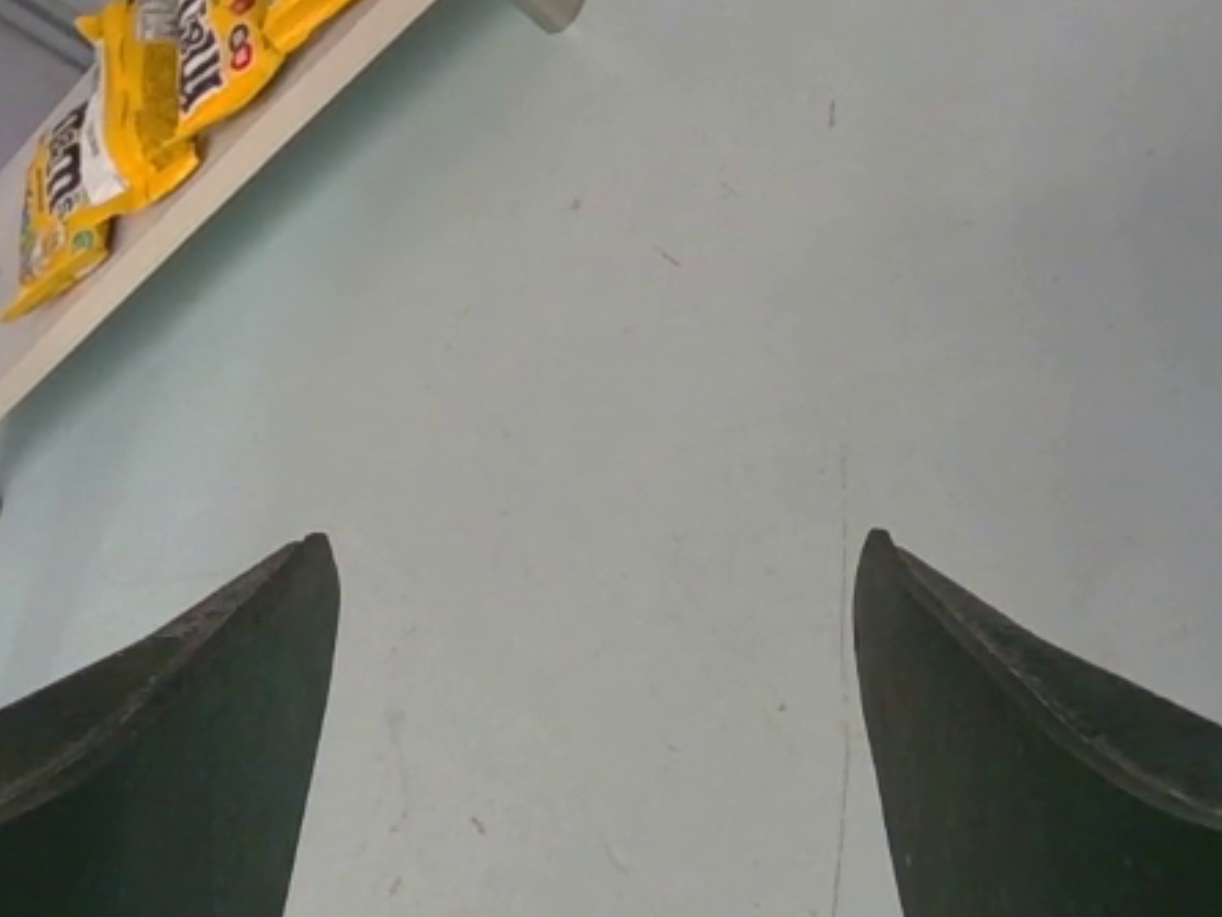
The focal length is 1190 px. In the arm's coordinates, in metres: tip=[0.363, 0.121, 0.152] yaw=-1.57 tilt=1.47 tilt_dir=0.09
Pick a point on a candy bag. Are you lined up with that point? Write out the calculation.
Candy bag: at (232, 61)
Spot straight below the gripper: (1052, 785)
Offset right in the picture: about -0.233 m
Offset up in the picture: about 0.306 m
Picture right, in the arm's axes = (cos(yaw), sin(yaw)) = (cos(-1.57), sin(-1.57)) = (0.001, -1.000)
Picture up, in the arm's axes = (-sin(yaw), cos(yaw)) = (1.000, 0.001)
Move = offset right * picture right + offset up * picture up = -0.233 * (0.001, -1.000) + 0.306 * (1.000, 0.001) = (0.306, 0.233) m
Target = tip + move = (0.363, 0.121) + (0.306, 0.233) = (0.669, 0.354) m
Distance to move = sqrt(0.306^2 + 0.233^2) = 0.385 m
Lined up (within 0.02 m)? 0.385 >= 0.02, so no
